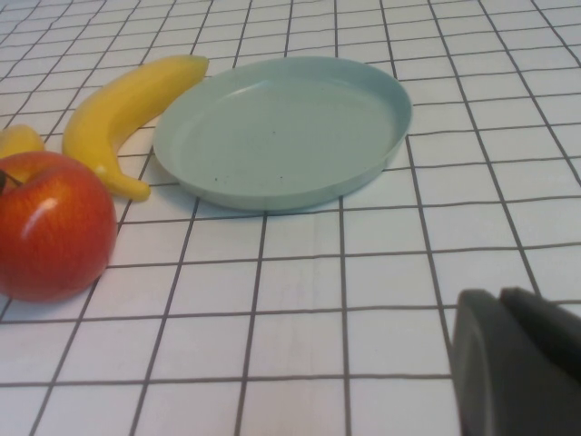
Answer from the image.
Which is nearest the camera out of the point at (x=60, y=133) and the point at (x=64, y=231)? point at (x=64, y=231)
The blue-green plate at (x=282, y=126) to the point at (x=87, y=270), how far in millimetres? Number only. 185
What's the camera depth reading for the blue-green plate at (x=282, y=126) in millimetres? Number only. 417
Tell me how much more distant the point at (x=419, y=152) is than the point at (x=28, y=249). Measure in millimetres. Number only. 102
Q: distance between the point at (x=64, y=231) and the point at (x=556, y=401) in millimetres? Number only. 260
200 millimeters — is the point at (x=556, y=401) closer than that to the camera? Yes
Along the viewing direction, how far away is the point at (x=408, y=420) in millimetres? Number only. 236
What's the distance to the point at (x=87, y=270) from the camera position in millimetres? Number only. 302
